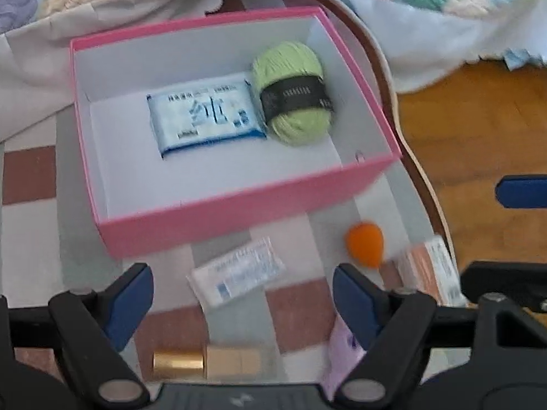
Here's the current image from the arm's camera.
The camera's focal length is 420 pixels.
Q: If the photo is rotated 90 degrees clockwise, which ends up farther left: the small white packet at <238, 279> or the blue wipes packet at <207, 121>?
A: the small white packet
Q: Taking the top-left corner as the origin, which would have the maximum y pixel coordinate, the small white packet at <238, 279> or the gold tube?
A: the gold tube
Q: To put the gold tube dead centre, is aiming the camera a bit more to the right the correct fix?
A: no
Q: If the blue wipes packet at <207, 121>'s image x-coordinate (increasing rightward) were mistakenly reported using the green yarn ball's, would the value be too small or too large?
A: too large
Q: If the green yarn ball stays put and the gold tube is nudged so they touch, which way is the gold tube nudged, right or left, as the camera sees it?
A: right
